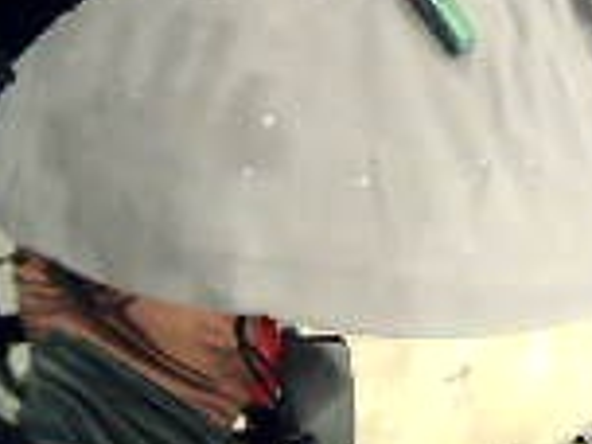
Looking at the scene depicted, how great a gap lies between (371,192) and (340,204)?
2.4 cm

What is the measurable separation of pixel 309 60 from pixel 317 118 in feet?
0.141

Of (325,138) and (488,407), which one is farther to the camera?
(488,407)

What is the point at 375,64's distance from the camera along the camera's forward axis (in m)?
0.197

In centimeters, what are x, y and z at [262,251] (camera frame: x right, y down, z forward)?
(-2.2, 2.0, 21.1)

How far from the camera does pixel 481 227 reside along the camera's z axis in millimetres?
220

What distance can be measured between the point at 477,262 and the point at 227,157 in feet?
0.692

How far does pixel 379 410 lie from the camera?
3.493 ft

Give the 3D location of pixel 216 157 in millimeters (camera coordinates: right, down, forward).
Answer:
(-53, -40, 200)

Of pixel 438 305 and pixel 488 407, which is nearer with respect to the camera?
pixel 438 305

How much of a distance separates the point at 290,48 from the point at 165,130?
101 millimetres

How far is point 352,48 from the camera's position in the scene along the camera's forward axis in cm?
19.4

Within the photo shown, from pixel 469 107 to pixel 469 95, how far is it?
0.011 meters

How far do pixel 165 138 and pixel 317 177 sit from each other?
104mm

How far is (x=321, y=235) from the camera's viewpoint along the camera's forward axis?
21.2 cm

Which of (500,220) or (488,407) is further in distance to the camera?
(488,407)

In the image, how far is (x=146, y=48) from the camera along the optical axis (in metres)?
0.182

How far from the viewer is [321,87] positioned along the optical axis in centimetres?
19.8

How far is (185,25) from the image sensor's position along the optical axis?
0.182m

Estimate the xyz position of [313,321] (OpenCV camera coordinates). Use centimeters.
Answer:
(1.0, 7.1, 22.0)

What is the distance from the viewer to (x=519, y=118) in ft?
0.681
